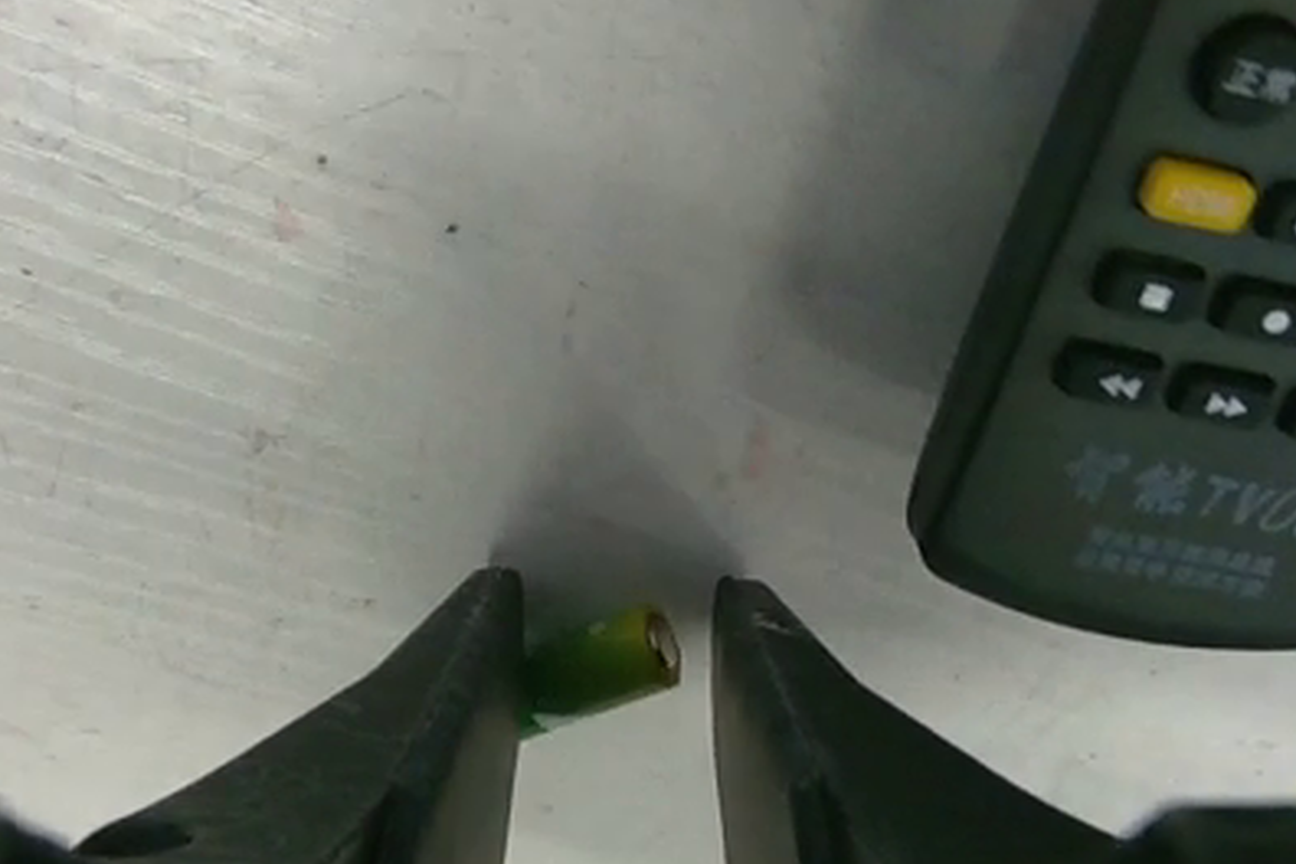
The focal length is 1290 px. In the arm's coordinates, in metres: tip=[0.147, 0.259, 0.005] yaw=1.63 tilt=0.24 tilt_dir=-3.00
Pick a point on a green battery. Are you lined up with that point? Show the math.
Green battery: at (620, 659)
Spot straight below the gripper: (612, 596)
Offset right in the image ≈ 0.001 m
Offset up in the image ≈ -0.003 m
Image right, in the arm's axes = (cos(yaw), sin(yaw)) = (cos(1.63), sin(1.63)) = (-0.059, 0.998)
Image up, in the arm's axes = (-sin(yaw), cos(yaw)) = (-0.998, -0.059)
Move = offset right · image right + offset up · image up = 0.001 · (-0.059, 0.998) + (-0.003) · (-0.998, -0.059) = (0.003, 0.001) m
New position = tip + move = (0.147, 0.259) + (0.003, 0.001) = (0.150, 0.260) m
Distance to move = √(0.003² + 0.001²) = 0.003 m
Lined up (within 0.02 m)? 0.003 < 0.02, so yes
